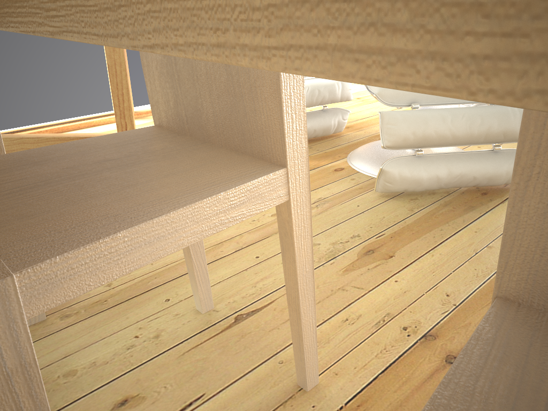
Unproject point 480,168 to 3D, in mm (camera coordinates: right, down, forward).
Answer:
(702, -76, 1615)

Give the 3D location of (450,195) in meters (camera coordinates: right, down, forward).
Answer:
(0.62, 0.02, 1.66)

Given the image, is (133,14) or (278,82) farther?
(278,82)

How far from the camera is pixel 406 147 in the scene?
159 centimetres

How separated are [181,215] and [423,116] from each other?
1193 mm

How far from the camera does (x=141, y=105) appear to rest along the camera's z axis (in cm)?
287

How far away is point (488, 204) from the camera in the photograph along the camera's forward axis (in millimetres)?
1579

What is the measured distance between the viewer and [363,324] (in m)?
1.02

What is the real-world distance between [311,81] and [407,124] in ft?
2.43

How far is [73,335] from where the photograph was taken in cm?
101

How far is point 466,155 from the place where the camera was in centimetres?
163

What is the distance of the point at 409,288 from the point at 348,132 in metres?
1.42

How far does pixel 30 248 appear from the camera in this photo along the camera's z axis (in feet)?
1.48

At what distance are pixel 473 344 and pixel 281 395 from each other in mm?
600

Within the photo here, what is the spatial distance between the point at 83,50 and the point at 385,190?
1388 mm

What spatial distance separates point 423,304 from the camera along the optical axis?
108 cm

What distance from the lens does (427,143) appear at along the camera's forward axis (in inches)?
61.6

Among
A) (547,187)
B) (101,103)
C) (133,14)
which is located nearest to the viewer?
(133,14)

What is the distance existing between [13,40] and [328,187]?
4.81ft

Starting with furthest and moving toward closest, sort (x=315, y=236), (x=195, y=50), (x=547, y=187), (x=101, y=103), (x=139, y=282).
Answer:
(x=101, y=103) → (x=315, y=236) → (x=139, y=282) → (x=547, y=187) → (x=195, y=50)

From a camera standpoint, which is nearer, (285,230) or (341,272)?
(285,230)

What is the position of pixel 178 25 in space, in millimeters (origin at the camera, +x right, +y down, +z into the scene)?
(-44, -77, 219)

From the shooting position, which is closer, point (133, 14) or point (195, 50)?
point (195, 50)
